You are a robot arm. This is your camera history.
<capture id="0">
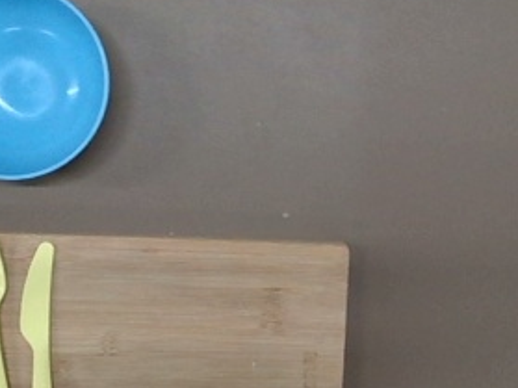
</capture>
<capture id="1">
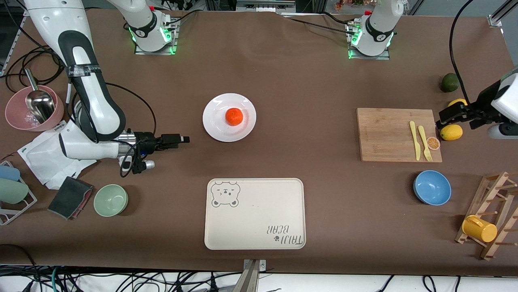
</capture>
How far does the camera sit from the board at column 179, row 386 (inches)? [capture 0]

Close to 21.6 inches.

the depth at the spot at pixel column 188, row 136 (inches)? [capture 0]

Roughly 21.5 inches from the viewpoint.

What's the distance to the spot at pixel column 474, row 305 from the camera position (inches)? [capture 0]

That's 22.5 inches.

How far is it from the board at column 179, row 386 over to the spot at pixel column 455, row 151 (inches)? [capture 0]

Approximately 11.0 inches.

